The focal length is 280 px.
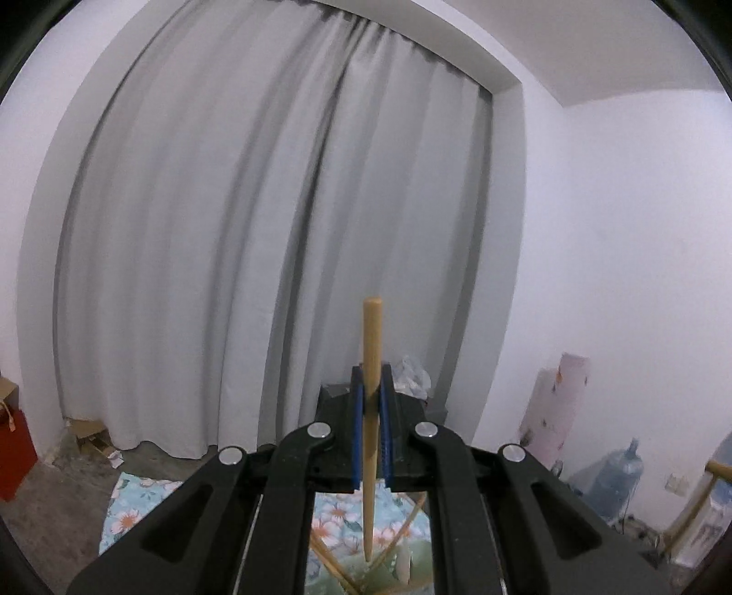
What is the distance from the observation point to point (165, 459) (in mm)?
886

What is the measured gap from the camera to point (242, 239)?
3.310 feet

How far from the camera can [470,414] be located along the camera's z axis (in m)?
1.33

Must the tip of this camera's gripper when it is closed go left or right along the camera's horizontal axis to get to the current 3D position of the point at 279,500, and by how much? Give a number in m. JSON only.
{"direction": "left", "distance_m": 0.019}

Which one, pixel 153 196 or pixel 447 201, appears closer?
pixel 153 196

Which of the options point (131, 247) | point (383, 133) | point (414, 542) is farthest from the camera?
point (383, 133)

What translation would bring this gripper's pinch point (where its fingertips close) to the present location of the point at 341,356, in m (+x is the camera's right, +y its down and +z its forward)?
(-0.108, 0.177, 1.098)

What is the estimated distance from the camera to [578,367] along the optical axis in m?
1.12

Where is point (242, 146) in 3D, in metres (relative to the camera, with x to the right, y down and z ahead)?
(-0.497, -0.654, 0.914)

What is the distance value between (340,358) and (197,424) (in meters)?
0.71

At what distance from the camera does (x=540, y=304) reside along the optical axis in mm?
1318

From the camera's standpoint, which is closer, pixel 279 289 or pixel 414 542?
pixel 414 542

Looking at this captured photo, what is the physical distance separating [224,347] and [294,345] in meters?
0.30

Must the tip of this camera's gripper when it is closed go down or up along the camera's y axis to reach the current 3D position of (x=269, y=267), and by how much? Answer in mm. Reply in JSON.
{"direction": "up", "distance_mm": 188}

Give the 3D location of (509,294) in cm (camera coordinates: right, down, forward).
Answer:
(70.4, -7.0, 124.8)

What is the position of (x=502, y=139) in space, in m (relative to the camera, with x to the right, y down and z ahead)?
(0.814, -1.013, 1.314)

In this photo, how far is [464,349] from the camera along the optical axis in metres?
1.43

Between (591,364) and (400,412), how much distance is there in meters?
1.59

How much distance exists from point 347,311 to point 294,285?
0.26 meters

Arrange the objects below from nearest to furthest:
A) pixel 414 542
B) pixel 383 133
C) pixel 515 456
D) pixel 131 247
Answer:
pixel 515 456, pixel 414 542, pixel 131 247, pixel 383 133

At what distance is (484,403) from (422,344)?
448mm

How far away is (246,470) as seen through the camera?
0.204 feet

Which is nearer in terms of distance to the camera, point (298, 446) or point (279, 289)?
point (298, 446)

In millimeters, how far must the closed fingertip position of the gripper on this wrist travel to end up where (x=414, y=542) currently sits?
399

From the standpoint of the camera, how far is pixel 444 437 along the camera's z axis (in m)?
0.07

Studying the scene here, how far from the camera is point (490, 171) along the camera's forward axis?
1394 mm

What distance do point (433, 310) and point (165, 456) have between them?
1471 millimetres
